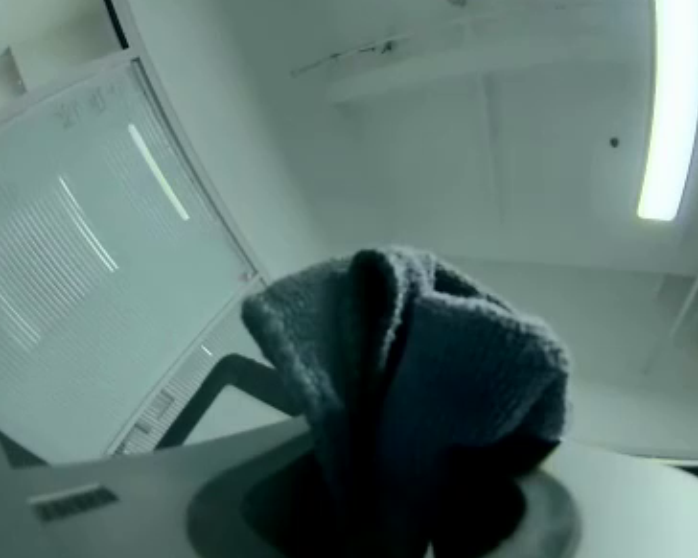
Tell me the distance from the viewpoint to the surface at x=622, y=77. 99.5 centimetres
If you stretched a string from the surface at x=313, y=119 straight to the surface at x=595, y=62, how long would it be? 180.9 centimetres
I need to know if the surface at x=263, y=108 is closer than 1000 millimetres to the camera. no
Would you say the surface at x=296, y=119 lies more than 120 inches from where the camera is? no
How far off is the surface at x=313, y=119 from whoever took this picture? 183.9 centimetres
